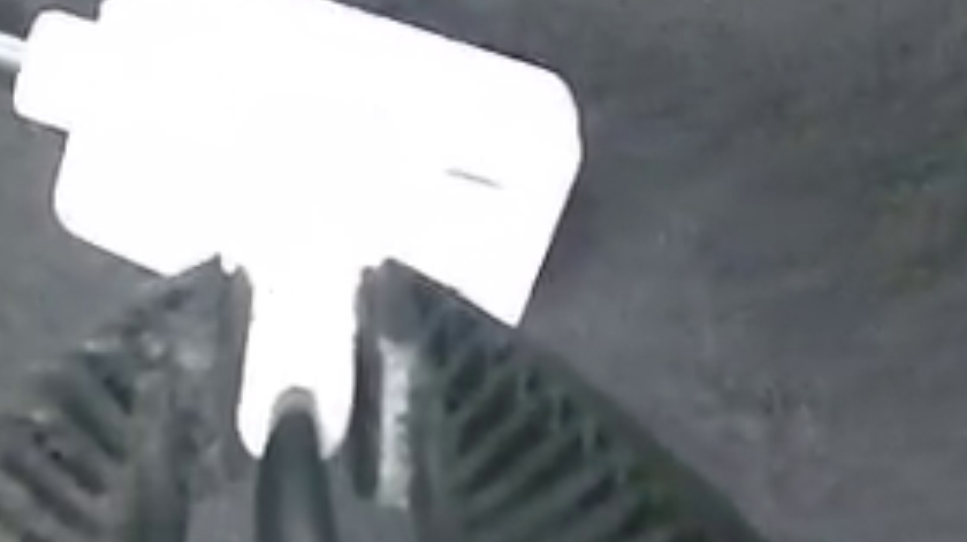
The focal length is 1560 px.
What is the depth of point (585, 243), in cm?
17.2
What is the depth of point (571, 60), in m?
0.165
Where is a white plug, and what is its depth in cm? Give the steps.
Position in the image: (295, 136)
Endpoints: (68, 154), (525, 301)
Apparent span = sqrt((525 - 68)^2 + (301 - 154)^2) = 480 px
Actual span: about 4.9 cm
Depth = focal length * actual span / apparent span = 1560 * 4.9 / 480 = 15.9 cm
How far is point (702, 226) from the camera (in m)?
0.171
